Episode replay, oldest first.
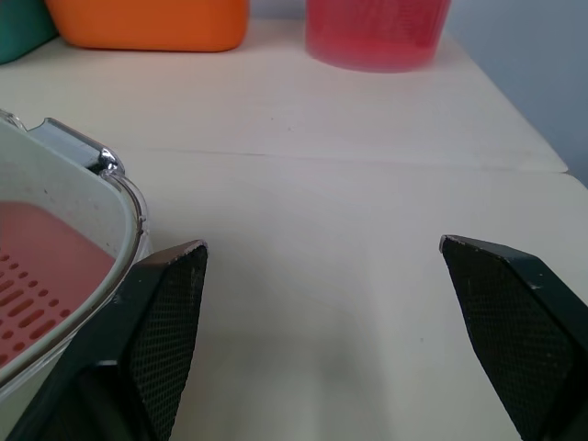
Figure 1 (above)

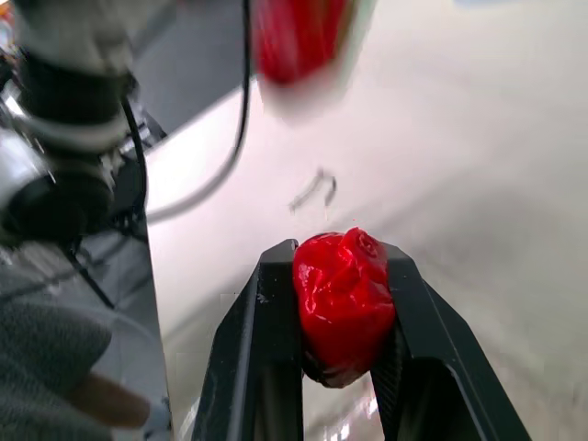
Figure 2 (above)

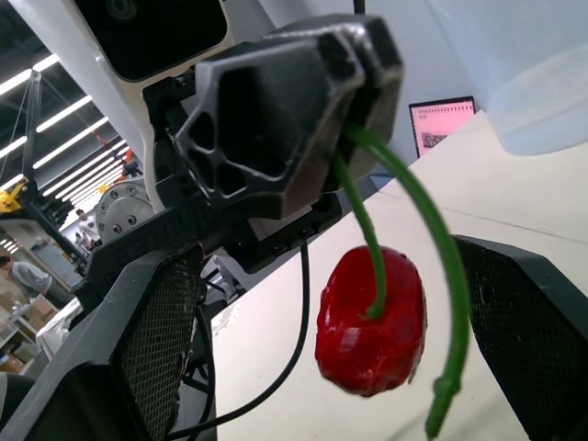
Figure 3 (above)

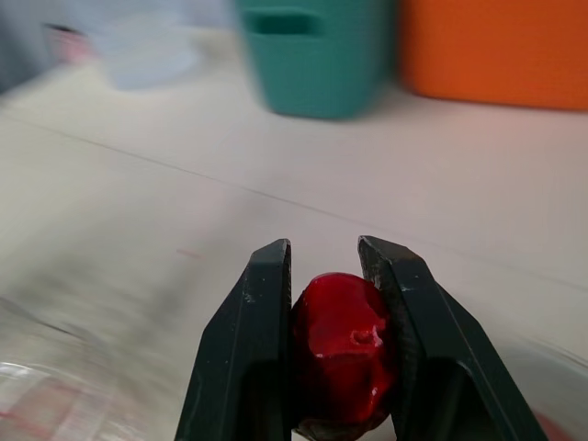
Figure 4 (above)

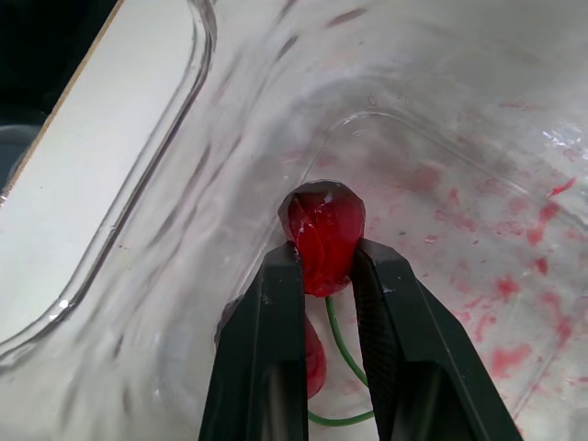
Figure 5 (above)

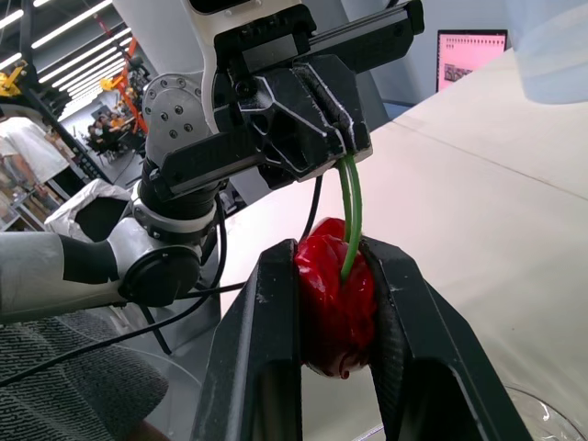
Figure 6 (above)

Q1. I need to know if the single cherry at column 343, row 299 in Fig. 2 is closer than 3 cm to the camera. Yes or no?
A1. no

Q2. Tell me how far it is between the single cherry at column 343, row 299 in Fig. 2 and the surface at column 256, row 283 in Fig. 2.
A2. 1.7 cm

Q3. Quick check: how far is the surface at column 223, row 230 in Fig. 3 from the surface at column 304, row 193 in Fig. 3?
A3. 4.8 cm

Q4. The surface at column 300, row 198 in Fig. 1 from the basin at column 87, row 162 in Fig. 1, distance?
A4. 11.6 cm

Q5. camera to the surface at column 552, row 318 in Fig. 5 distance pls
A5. 11.0 cm

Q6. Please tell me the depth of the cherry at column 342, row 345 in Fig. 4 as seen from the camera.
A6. 6.2 cm

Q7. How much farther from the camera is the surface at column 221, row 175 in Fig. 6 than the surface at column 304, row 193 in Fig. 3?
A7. 6.6 cm

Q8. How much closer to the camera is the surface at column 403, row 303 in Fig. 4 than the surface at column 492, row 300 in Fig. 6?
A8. 22.0 cm

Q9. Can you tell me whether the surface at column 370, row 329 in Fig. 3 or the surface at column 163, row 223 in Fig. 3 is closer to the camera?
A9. the surface at column 370, row 329 in Fig. 3

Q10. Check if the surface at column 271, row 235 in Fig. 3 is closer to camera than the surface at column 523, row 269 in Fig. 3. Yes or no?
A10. no

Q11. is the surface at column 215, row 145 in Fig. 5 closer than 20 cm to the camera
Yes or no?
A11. yes

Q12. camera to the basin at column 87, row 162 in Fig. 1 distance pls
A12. 12.2 cm

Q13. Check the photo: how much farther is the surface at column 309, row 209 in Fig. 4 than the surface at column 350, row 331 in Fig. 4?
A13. 26.1 cm

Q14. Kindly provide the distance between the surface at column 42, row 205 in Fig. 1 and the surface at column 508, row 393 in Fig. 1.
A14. 19.2 cm

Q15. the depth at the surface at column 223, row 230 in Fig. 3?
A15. 10.8 cm

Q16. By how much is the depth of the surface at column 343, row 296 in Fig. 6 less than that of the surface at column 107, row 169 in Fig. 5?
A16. 2.8 cm

